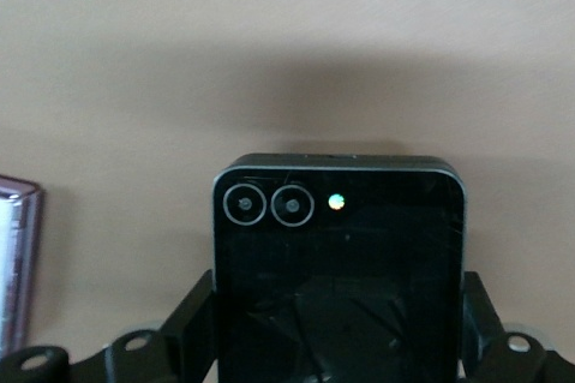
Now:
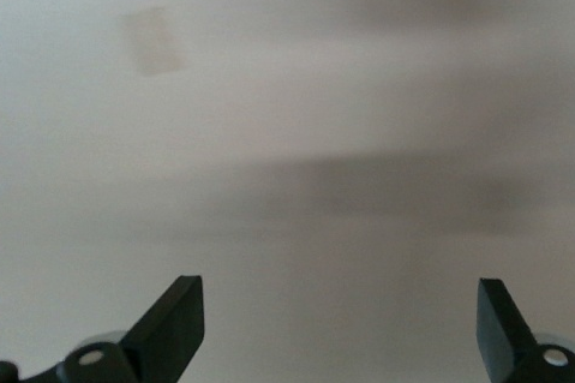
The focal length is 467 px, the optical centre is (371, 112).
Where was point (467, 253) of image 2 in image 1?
out of view
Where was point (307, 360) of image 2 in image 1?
out of view
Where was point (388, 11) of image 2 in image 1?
out of view
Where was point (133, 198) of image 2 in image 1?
[510, 179]
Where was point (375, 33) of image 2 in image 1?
out of view
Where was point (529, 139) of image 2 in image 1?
out of view
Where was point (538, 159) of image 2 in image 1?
out of view
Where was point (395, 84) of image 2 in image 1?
out of view
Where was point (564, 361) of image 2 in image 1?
on the gripper
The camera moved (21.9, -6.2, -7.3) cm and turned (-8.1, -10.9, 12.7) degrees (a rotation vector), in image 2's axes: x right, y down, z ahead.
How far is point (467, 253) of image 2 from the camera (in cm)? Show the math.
Same point in image 1: out of view, so can't triangulate
Estimated depth ≈ 22.9 cm
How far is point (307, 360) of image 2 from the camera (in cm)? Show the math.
Same point in image 1: out of view, so can't triangulate
Estimated depth ≈ 26.9 cm
